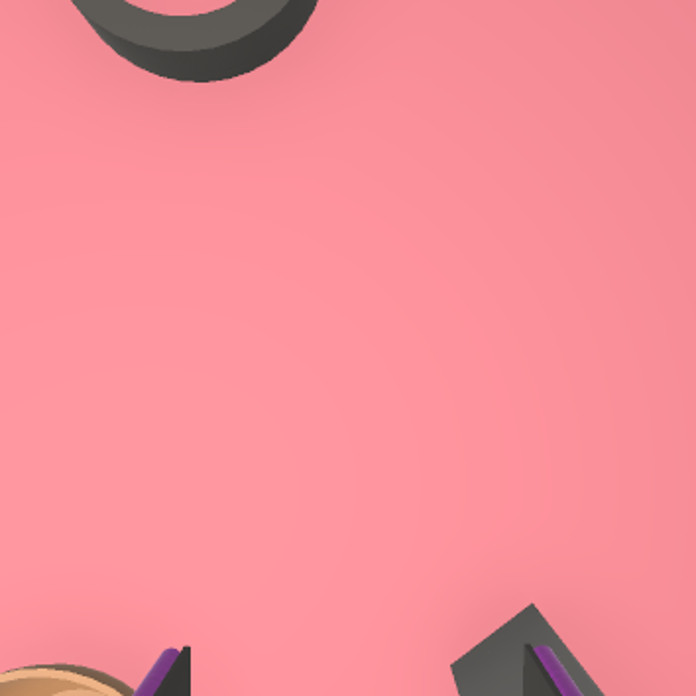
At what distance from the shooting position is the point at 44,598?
250mm

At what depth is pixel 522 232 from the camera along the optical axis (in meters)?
0.25

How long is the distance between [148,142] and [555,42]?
0.16m

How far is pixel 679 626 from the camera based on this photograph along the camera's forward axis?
0.802 ft

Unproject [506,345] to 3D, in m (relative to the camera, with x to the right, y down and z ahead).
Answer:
(0.063, -0.001, 0.250)

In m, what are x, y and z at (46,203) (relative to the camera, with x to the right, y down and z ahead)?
(-0.115, -0.054, 0.255)

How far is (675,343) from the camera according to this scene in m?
0.25

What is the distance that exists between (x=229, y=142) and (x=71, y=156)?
0.06 m

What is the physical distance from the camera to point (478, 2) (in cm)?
25.4

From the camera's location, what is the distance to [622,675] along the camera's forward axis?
244 millimetres

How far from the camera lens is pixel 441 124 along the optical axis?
253 millimetres

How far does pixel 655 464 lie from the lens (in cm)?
24.7

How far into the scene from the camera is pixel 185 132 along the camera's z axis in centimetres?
25.5

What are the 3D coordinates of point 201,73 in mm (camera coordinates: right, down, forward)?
(-53, -100, 248)
